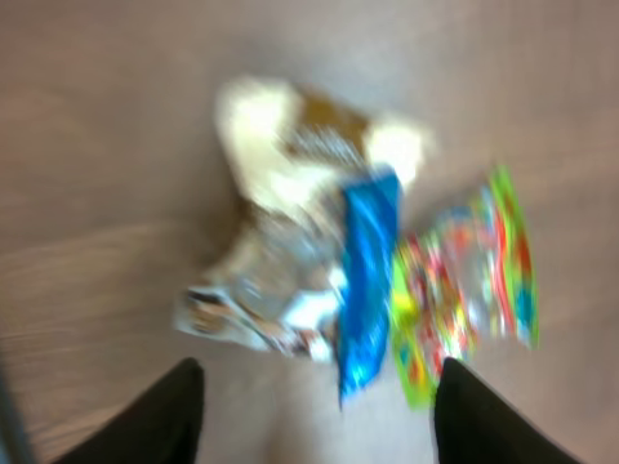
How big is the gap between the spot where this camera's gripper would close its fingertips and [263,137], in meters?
0.242

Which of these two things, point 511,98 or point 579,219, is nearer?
point 511,98

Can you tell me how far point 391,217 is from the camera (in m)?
0.317

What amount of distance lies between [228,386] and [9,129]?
0.290 m

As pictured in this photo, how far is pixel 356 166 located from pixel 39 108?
262 mm

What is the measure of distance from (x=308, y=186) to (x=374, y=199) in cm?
5.0

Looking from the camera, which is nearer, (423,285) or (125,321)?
(423,285)

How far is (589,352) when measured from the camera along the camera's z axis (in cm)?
39.8

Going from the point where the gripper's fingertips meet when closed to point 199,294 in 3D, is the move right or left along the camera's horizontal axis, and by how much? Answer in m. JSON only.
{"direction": "left", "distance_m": 0.081}

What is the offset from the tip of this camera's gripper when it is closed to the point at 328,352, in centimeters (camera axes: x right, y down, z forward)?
(1.7, 7.4, 28.1)

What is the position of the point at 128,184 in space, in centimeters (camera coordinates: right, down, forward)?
(-15.3, -4.0, 35.4)

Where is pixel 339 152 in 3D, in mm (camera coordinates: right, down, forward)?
(24, -62, 329)

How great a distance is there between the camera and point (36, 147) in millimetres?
346

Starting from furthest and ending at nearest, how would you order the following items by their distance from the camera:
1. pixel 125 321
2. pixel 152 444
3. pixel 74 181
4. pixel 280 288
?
pixel 125 321 > pixel 74 181 > pixel 280 288 > pixel 152 444

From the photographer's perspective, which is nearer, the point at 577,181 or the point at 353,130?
the point at 353,130

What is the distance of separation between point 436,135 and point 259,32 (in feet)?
0.548

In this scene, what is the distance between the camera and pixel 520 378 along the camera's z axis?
1.314 ft

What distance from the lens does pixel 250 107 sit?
0.309m

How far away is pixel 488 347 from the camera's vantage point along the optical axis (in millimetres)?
393

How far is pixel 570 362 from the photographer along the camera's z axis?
0.399m

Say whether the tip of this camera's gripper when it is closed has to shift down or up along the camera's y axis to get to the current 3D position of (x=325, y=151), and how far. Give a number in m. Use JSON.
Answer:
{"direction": "up", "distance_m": 0.097}

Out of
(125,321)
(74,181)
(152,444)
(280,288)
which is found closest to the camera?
(152,444)

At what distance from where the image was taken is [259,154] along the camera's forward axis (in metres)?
0.312

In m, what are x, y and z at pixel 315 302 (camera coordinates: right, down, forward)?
(0.005, 0.058, 0.346)

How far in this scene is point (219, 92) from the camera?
1.119 ft

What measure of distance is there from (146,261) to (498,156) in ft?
1.043

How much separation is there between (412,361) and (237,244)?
0.179m
